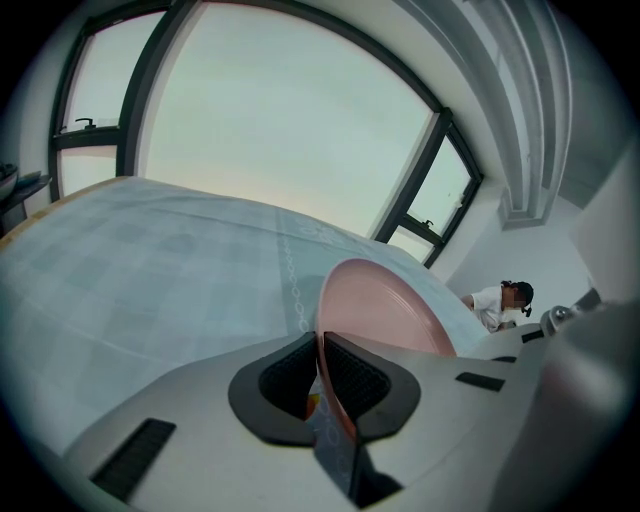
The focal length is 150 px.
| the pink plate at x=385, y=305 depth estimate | 0.193 meters |
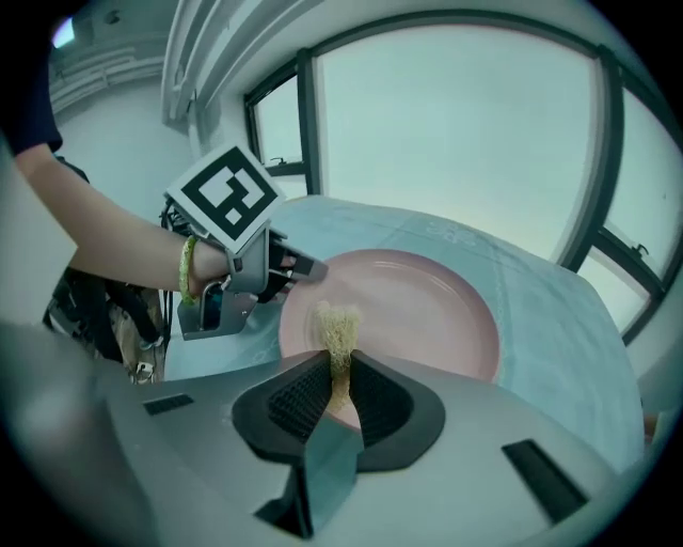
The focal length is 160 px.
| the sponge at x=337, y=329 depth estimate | 0.107 meters |
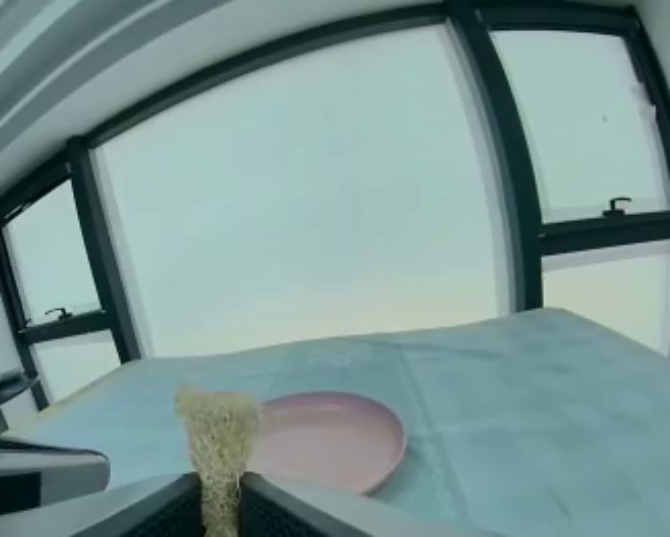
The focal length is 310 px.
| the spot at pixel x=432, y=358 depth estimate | 0.642 meters |
